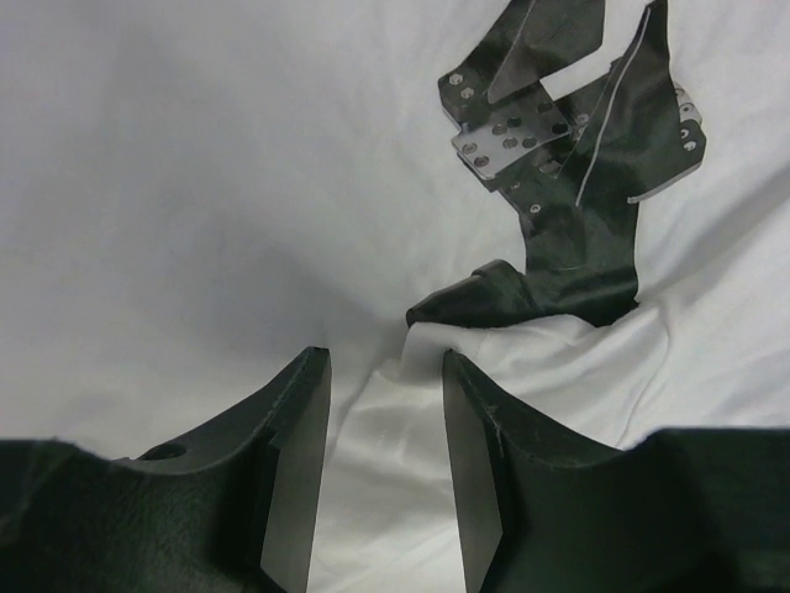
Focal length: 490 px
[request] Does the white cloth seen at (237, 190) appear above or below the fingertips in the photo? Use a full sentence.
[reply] In the photo, the white cloth seen at (237, 190) is above the fingertips.
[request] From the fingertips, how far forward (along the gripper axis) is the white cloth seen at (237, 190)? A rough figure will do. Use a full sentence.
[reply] The remaining forward travel before the fingers are even with the white cloth seen at (237, 190) is 1 in.
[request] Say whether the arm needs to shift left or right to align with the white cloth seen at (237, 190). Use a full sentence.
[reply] Relative to the gripper, the white cloth seen at (237, 190) is on the left.
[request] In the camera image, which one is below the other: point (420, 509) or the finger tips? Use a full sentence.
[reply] Point (420, 509) appears below the finger tips in the camera image.
